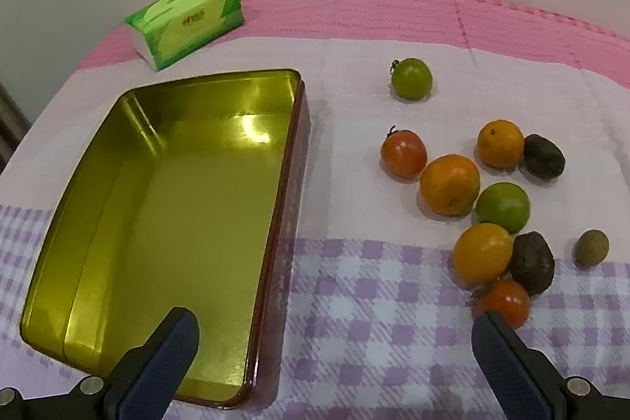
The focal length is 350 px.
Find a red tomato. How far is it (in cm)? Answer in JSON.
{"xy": [403, 152], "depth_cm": 23.2}
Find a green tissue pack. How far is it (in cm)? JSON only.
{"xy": [184, 21], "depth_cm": 34.0}
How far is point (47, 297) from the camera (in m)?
0.181
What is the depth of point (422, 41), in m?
0.345
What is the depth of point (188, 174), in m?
0.265
